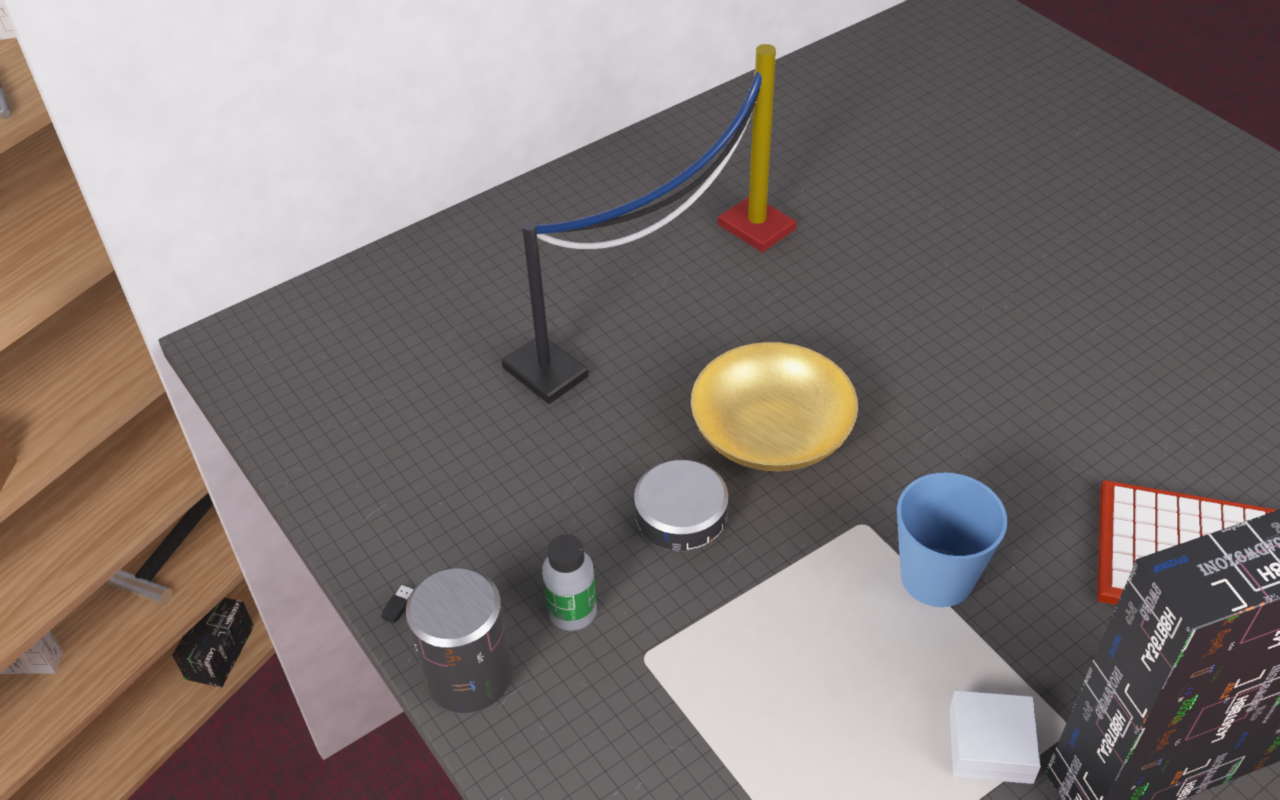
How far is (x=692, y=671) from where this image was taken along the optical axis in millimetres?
1127

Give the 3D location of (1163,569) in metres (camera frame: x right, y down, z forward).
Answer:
(0.327, 0.106, 0.837)

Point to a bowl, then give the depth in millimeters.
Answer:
(774, 406), 1321 millimeters

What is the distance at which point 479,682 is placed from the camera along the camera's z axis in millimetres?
1073

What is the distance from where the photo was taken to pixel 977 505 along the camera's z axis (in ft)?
3.775

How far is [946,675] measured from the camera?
3.670ft

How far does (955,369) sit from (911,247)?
0.187 metres

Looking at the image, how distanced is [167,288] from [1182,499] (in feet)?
3.321

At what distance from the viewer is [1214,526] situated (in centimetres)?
119.4

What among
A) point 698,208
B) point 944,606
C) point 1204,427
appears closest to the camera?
point 944,606

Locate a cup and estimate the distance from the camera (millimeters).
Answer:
(947,529), 1184 millimeters

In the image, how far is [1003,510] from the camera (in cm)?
112.0

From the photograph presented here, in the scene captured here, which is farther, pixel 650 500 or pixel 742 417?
pixel 742 417

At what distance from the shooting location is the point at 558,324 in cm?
141.2

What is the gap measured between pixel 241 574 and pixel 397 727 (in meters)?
0.345

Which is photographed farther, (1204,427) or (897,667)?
(1204,427)

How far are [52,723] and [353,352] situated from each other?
0.885 metres

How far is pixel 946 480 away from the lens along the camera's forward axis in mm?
1150

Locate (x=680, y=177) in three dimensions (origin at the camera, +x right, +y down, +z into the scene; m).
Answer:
(0.041, -0.223, 1.346)
